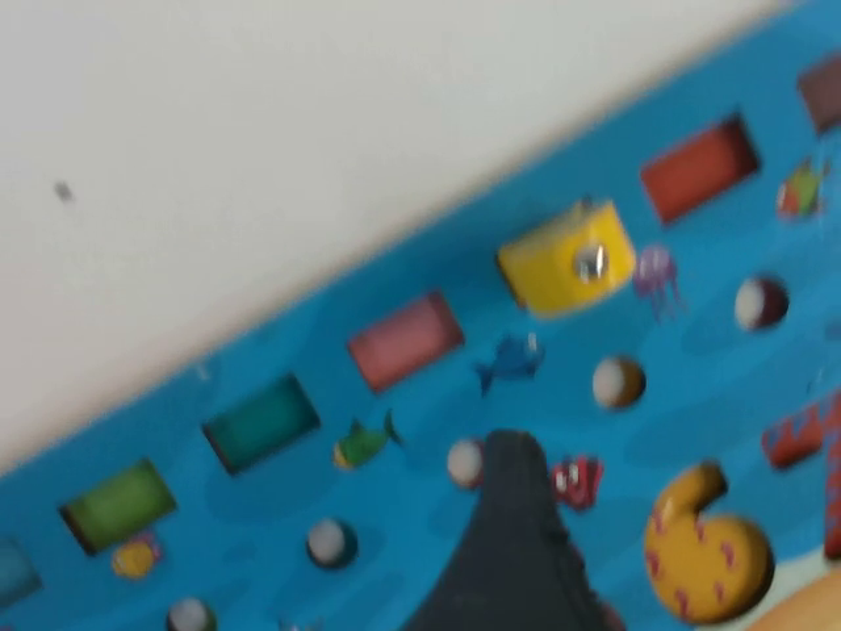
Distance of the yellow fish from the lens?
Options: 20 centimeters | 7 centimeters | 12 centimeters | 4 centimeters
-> 20 centimeters
